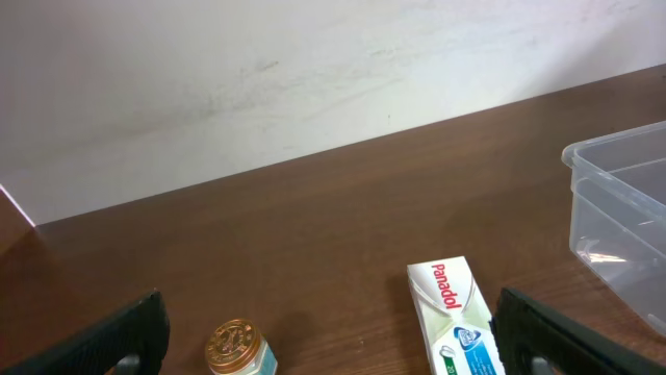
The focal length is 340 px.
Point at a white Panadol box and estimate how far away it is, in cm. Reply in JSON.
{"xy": [452, 308], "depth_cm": 25.0}
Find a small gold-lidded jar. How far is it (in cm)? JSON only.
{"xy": [239, 354], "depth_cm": 23.0}
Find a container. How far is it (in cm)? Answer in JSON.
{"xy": [616, 161], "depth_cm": 27.7}
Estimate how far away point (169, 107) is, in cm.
58.1
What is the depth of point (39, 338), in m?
0.37
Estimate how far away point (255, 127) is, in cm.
61.0
